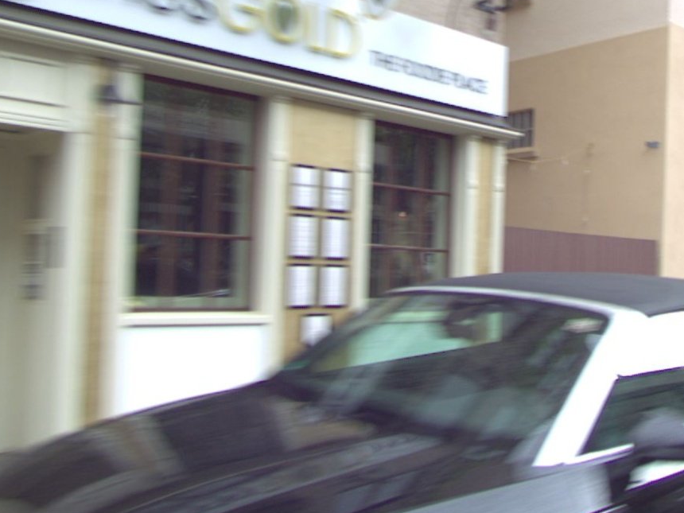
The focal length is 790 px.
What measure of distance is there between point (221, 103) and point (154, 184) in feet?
19.1

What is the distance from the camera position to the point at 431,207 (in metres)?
7.59

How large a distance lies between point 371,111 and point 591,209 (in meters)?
4.83

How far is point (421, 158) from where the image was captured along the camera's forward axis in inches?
303

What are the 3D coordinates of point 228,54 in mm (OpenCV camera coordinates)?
(-773, -1343, 5481)

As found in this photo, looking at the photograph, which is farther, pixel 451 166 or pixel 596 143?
pixel 596 143

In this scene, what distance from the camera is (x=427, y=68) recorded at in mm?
6643

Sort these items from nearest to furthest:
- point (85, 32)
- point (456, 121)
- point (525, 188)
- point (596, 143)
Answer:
point (85, 32), point (456, 121), point (596, 143), point (525, 188)

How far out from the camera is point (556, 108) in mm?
10468

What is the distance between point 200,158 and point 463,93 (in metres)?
2.56

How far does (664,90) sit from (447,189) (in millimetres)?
3825

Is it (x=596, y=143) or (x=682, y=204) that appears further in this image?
(x=596, y=143)

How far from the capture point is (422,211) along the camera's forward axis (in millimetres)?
6889

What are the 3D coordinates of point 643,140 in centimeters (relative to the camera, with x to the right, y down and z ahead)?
(367, -136, 943)

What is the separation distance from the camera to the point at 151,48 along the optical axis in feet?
16.4

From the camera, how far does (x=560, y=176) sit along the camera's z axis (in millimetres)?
10410

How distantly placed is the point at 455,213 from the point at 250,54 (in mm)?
2464

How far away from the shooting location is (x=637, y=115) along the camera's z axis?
949 centimetres

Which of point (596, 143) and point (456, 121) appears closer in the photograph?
point (456, 121)

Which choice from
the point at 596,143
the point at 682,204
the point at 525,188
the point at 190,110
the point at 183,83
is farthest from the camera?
the point at 525,188

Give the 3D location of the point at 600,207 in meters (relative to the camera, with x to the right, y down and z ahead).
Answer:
(3.30, -0.61, 9.87)

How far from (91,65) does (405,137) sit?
12.2ft

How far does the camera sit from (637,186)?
31.1 feet
